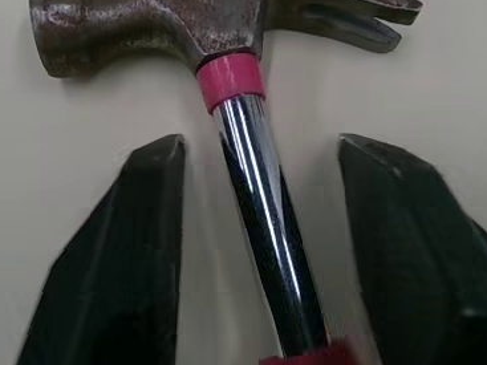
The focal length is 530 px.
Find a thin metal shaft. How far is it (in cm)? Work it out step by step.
Location: (251, 157)
Edge pixels: (234, 97), (306, 351)
Size in pixels = sqrt((306 - 234)^2 + (351 - 97)^2) = 264 px
Actual size: about 4.4 cm
Depth = focal length * actual size / size in pixels = 530 * 4.4 / 264 = 8.8 cm
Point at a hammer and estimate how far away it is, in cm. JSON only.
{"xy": [201, 7], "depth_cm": 10.0}
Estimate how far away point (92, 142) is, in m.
0.104
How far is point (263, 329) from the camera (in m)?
0.094
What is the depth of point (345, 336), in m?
0.088
